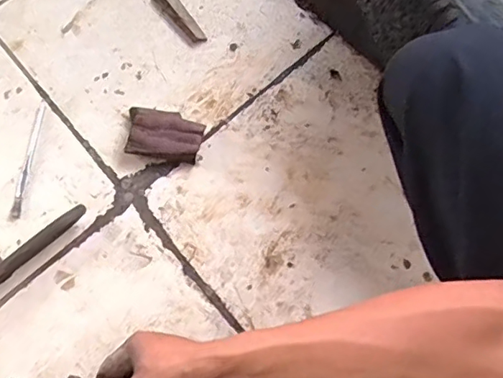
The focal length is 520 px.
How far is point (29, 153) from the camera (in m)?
0.74
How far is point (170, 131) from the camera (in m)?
0.73
